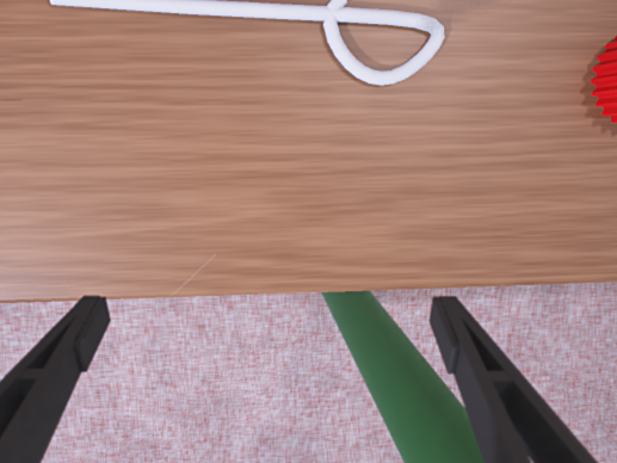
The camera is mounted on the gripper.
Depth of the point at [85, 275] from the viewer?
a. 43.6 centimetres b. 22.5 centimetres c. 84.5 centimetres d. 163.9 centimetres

b

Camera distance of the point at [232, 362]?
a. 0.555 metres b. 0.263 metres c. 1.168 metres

c

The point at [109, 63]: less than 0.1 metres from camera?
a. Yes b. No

b

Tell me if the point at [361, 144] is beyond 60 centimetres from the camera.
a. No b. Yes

a

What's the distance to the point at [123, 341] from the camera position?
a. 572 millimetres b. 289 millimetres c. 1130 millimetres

c

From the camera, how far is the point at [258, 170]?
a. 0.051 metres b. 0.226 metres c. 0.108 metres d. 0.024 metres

b

